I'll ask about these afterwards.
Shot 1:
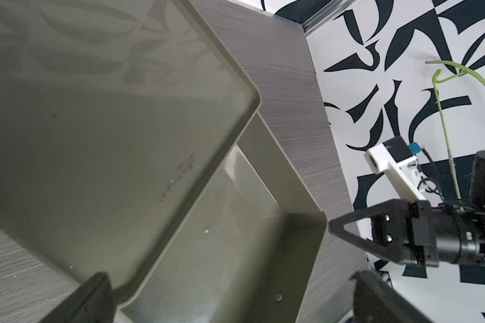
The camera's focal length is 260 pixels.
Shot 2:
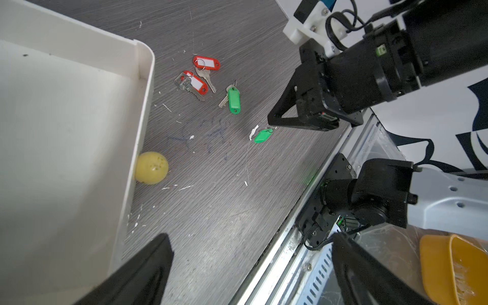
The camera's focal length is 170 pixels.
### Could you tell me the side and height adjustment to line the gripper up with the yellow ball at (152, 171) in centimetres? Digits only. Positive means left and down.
+8.5, -0.2

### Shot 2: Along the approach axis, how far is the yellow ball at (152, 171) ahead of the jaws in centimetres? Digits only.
6.2

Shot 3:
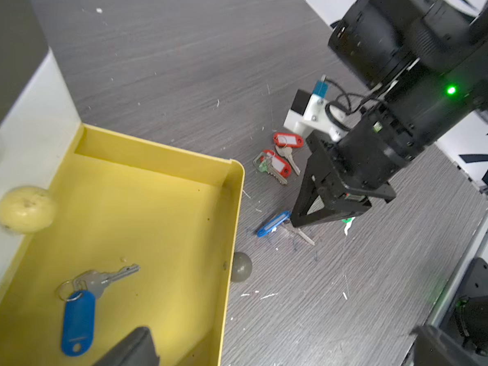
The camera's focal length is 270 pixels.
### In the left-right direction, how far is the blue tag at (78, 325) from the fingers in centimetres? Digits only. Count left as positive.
+17.5

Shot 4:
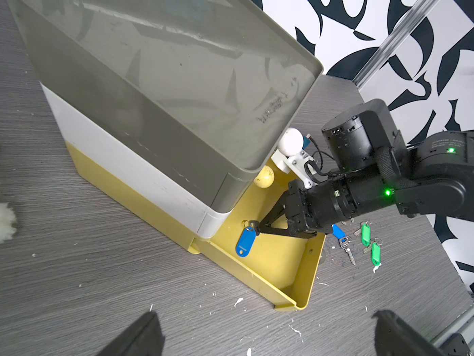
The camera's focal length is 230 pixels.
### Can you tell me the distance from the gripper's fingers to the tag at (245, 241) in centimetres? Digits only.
27.1

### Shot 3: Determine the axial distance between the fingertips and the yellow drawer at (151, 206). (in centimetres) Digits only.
20.2

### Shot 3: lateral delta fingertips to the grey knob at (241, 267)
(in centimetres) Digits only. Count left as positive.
+3.8

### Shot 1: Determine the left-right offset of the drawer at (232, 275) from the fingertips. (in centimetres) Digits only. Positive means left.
-0.3

